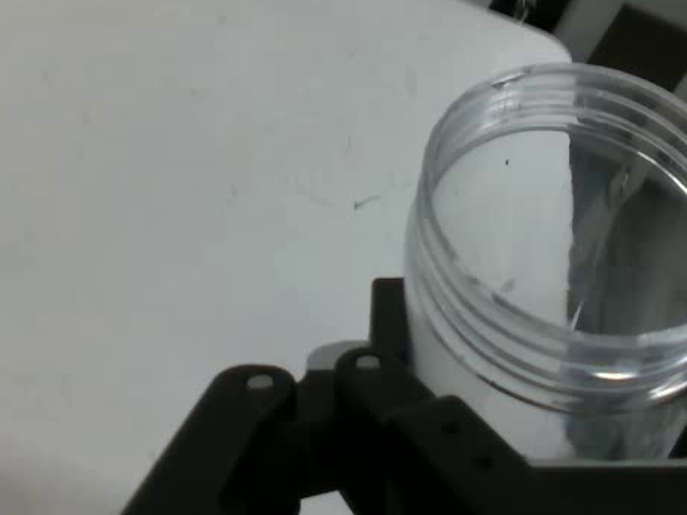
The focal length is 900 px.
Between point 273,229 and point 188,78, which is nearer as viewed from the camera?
point 273,229

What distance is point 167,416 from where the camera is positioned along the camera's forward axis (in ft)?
1.42

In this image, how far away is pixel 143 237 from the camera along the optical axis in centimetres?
49.1

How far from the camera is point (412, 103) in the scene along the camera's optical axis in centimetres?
62.4

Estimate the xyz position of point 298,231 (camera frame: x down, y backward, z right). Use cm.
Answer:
(-1.5, -52.4, -2.6)

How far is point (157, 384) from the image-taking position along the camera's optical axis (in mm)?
442

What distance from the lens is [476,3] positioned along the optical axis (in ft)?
3.62

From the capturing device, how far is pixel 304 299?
0.50 meters

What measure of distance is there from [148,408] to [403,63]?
33.1 cm

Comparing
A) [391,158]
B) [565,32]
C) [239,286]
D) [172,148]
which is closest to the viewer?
[239,286]

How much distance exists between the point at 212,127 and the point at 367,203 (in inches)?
4.15

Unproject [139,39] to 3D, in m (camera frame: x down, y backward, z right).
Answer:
(-0.140, -0.582, -0.130)

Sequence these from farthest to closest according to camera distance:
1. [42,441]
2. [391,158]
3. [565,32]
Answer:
[565,32], [391,158], [42,441]

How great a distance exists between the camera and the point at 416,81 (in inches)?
25.20

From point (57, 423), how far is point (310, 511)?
12.1 cm

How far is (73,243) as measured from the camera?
1.562 feet

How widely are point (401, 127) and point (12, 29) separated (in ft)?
0.81

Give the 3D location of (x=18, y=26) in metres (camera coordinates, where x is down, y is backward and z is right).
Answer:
(-0.141, -0.558, -0.197)

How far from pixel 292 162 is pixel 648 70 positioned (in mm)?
941

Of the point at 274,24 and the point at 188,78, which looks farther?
the point at 274,24

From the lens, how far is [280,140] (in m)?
0.56

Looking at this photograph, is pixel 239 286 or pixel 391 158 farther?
pixel 391 158

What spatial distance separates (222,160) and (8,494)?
0.739ft
